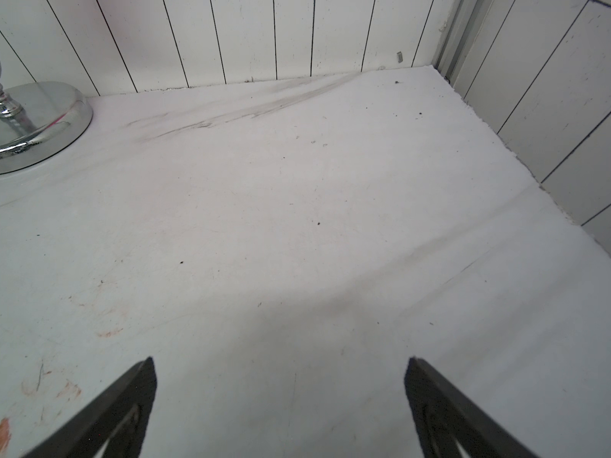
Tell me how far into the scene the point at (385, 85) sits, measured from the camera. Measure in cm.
About 36.1 cm
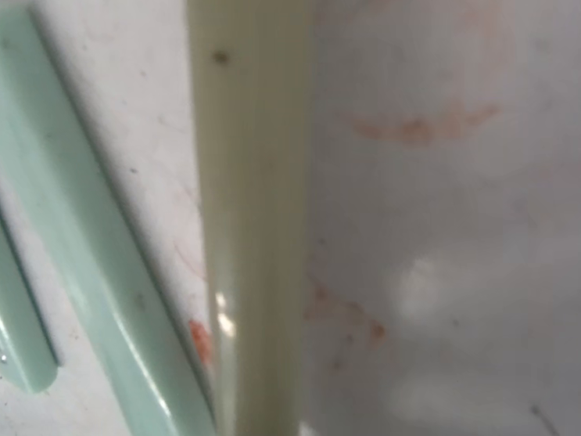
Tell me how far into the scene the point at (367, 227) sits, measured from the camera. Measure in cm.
About 7.1 cm
